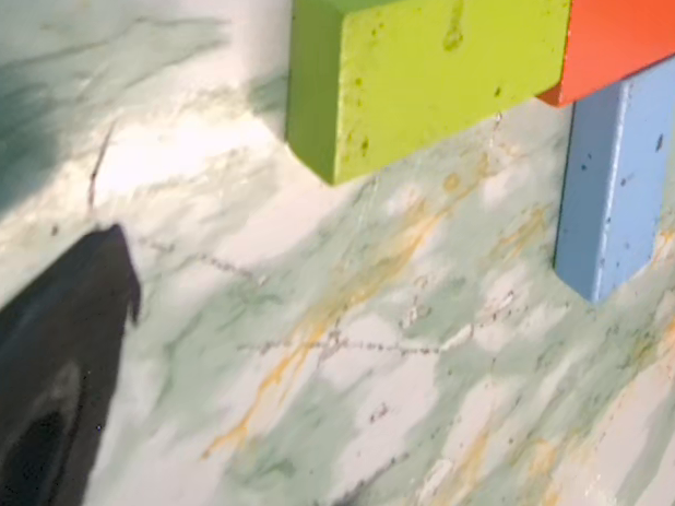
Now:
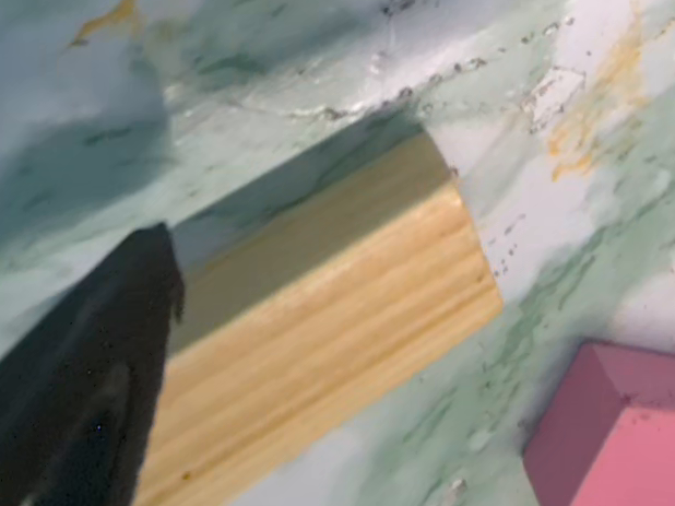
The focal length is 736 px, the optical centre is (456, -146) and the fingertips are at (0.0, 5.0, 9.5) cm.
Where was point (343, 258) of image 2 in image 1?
out of view
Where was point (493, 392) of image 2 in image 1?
out of view
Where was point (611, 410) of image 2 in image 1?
out of view
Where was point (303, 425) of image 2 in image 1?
out of view
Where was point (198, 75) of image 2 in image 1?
[257, 479]
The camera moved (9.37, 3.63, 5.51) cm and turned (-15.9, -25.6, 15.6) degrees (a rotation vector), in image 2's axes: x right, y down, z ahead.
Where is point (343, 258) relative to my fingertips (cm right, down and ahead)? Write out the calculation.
Match in image 1: out of view, so can't triangulate
Depth by eye: about 10.8 cm
Right of the camera: about -1.7 cm
Down from the camera: about 5.6 cm
From the fingertips = (right, down, depth) - fingertips = (-1.7, 5.6, 10.8) - (0.0, 5.0, 9.5) = (-1.7, 0.6, 1.3) cm
Would the fingertips close on that exact spot? maybe
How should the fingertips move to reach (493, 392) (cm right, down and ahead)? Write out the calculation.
Match in image 1: out of view, so can't triangulate
Depth by eye: about 14.9 cm
Right of the camera: about 0.7 cm
Down from the camera: about 10.2 cm
From the fingertips = (right, down, depth) - fingertips = (0.7, 10.2, 14.9) - (0.0, 5.0, 9.5) = (0.7, 5.2, 5.4) cm
Would the fingertips close on that exact spot? no
